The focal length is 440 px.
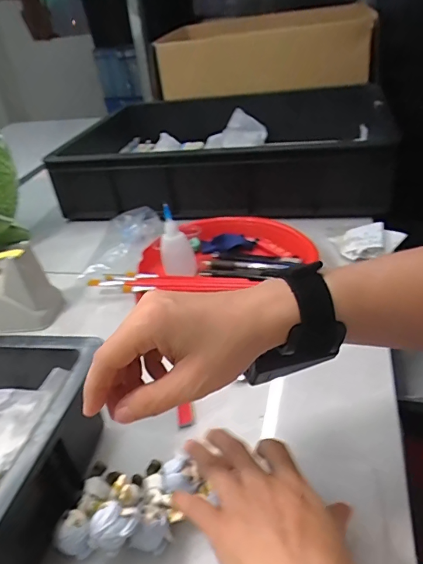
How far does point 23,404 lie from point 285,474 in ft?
0.842

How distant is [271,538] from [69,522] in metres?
0.162

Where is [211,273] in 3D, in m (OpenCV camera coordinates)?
(0.000, -0.012, 0.601)

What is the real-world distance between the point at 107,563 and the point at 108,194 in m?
0.589

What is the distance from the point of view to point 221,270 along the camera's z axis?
599mm

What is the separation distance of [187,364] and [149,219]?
0.516 m

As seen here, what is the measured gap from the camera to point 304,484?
0.902 ft

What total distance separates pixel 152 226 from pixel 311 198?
0.267 metres

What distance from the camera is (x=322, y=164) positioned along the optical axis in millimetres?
645

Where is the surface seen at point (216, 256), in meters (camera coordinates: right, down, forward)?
(0.007, -0.038, 0.633)

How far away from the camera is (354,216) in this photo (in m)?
0.695

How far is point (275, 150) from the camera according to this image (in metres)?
0.650

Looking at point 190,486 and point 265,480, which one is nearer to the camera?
point 265,480

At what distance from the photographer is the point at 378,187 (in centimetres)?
69.7

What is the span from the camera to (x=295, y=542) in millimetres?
226

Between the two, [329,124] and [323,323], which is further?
[329,124]

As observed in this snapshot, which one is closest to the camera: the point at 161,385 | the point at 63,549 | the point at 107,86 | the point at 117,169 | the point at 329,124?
the point at 161,385

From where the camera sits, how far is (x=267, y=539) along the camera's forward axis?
0.229m

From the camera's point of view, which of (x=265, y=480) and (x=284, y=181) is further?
(x=284, y=181)

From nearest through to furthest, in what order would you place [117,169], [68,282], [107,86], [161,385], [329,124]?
[161,385] → [68,282] → [117,169] → [329,124] → [107,86]

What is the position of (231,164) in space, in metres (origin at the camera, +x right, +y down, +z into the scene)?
(0.031, -0.179, 0.664)

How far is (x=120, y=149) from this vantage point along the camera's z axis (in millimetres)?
1080

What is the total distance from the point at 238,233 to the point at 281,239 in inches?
2.82
